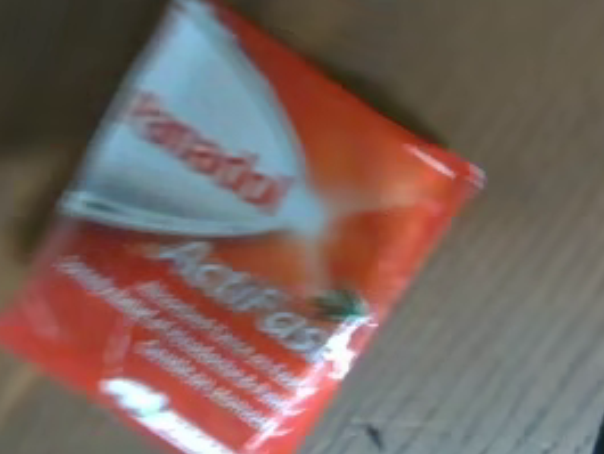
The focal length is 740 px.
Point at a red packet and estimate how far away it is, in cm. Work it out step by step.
Pixel: (242, 274)
Edge pixels: (122, 413), (335, 80)
Size in pixels = sqrt((335 - 122)^2 + (413 - 80)^2) = 395 px
True size ≈ 8.1 cm
Distance from the camera = focal length * true size / size in pixels = 740 * 8.1 / 395 = 15.2 cm
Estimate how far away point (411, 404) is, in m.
0.18
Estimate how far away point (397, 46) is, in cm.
17.9
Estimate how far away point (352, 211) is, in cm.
14.7
